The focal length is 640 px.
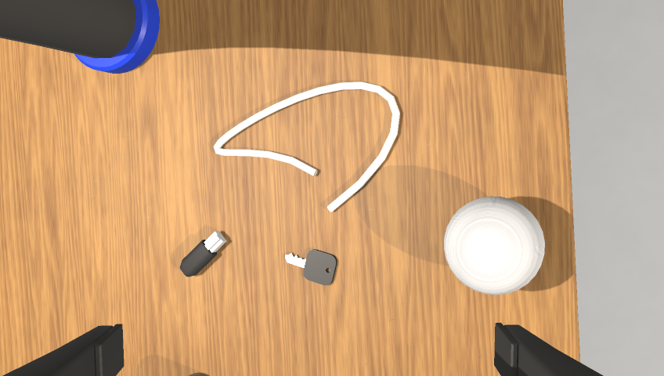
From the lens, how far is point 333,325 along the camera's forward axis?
514 mm

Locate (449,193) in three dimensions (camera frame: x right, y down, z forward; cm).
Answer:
(8.8, 0.4, 47.8)

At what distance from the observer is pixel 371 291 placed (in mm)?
502

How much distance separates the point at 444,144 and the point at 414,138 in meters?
0.023

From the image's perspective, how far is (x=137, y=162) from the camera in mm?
578

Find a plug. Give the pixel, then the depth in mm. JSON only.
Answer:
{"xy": [202, 254], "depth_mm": 542}

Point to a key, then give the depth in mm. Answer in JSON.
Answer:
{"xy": [315, 265], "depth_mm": 515}

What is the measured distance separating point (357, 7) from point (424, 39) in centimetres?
6.0

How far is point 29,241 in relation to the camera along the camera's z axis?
626 mm

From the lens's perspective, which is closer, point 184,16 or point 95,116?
point 184,16

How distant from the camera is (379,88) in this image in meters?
0.489

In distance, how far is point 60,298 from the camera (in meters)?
0.614

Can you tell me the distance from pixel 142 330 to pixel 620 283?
3.157ft

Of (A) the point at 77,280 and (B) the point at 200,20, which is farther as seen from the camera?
(A) the point at 77,280

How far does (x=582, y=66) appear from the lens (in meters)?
1.228

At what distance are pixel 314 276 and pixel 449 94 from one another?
0.179 meters

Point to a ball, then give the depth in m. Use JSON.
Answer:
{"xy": [494, 245], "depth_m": 0.403}

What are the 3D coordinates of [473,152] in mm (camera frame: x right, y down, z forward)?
(104, -26, 471)

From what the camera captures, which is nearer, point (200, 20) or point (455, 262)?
point (455, 262)

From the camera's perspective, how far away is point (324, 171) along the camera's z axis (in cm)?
51.3
